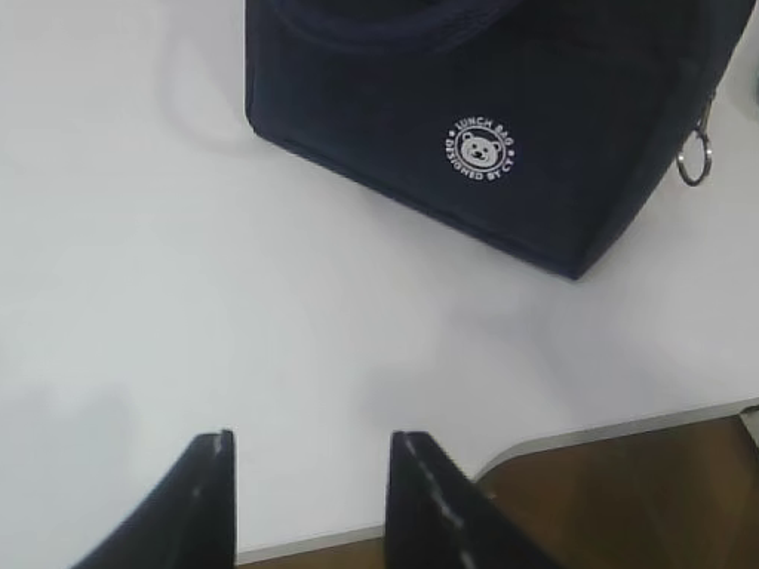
Query: To aim at the lunch bag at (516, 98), must I shift up or down in what my camera sees?
Result: up
Query: Work out how far the lunch bag is from the camera's viewpoint. (Unit: inches) Digits only.
Result: 11.1
Query: Relative to the gripper, how far over to the left or right is the lunch bag, in inches? Digits only. Use signs: + is right.
Result: 3.1
